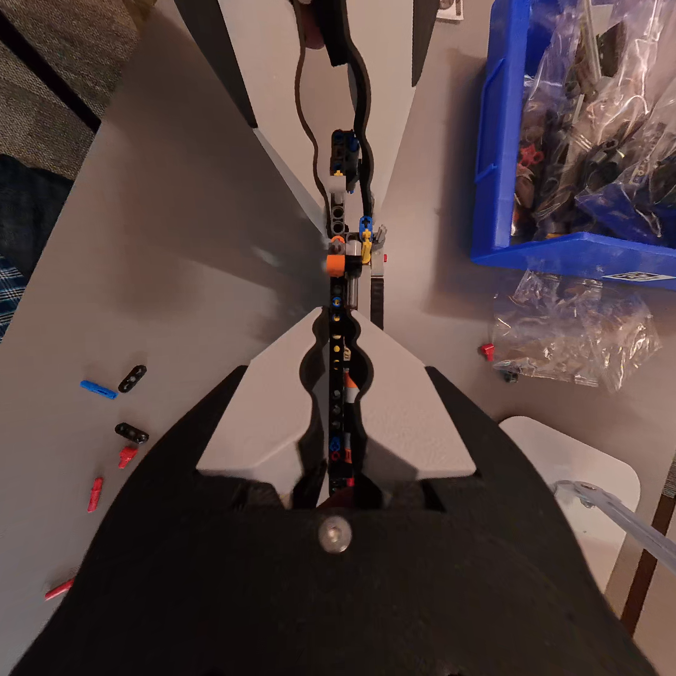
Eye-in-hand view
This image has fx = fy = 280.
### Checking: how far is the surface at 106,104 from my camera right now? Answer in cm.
~89.3 centimeters

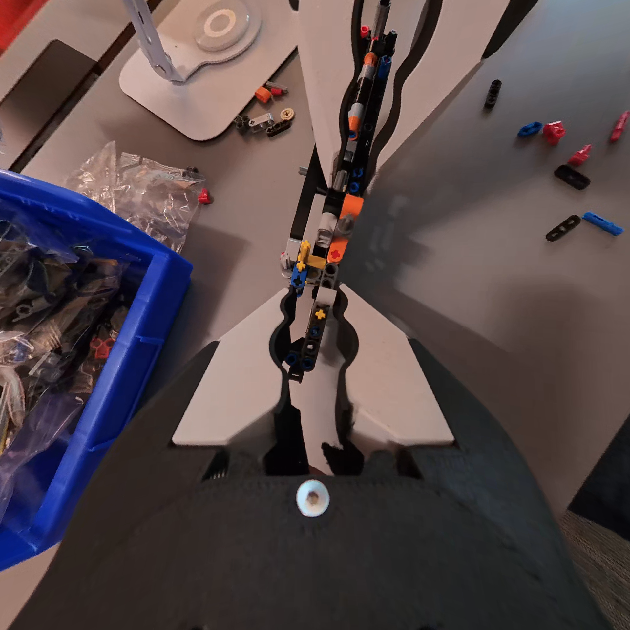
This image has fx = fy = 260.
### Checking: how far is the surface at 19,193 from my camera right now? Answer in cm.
~17.0 centimeters

